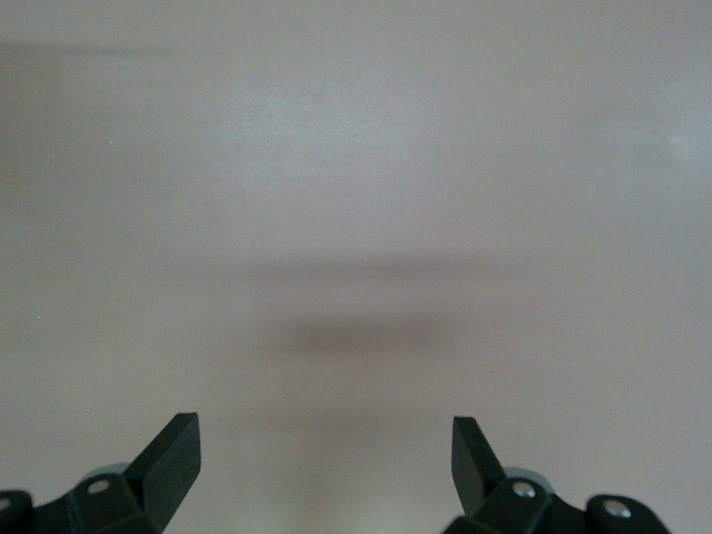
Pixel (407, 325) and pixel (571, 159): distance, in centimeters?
Around 30.3 cm.
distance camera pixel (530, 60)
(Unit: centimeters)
Around 52.9 cm.
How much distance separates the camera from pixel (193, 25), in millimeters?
Around 504 mm.
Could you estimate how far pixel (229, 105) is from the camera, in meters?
Around 0.522 m.
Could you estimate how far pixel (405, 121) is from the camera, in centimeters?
Around 53.5 cm.
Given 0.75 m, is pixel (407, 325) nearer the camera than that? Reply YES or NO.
YES.
